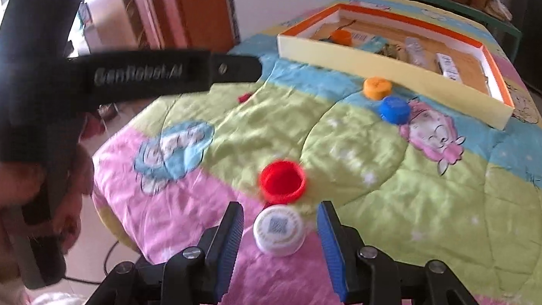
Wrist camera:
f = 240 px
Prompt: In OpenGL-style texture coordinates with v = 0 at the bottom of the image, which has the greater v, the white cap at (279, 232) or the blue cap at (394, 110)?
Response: The blue cap.

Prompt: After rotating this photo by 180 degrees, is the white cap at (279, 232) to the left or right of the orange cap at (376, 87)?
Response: Right.

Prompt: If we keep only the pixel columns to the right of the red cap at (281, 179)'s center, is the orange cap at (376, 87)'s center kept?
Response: Yes.

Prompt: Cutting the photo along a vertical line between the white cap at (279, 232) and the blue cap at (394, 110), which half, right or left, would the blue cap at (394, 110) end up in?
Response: Right.

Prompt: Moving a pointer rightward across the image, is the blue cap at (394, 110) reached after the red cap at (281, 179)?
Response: Yes.

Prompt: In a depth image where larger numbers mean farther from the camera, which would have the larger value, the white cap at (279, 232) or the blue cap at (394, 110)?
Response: The blue cap.

